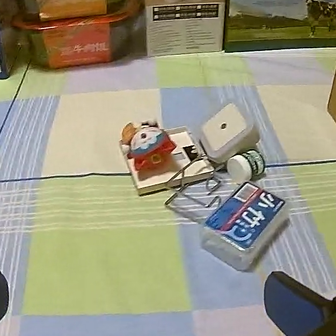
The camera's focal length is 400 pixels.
Teleop here, how wide is the blue-labelled pack near (245, 224) so I can set the jaws? (in centimeters) Roughly is fine. Reply in plain English.
Answer:
That'd be about 6 cm.
How far are the red figurine card near (154, 154) and the blue-labelled pack near (245, 224) from each other? (in centimeters) Roughly is fine. Reply in plain English.
Answer:
Estimated: 13 cm.
how far is the small bottle near (246, 163) from the white square case near (224, 133) in real life
(in centimeters) Roughly is fine. Reply in plain English.
Answer:
The distance is about 4 cm.
